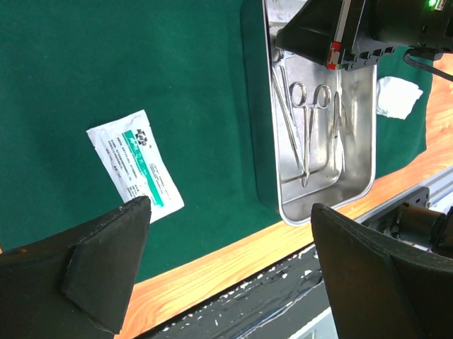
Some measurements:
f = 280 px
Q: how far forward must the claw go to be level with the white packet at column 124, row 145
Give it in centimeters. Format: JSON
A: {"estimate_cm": 7.6}
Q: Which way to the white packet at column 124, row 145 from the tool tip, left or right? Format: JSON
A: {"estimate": "left"}
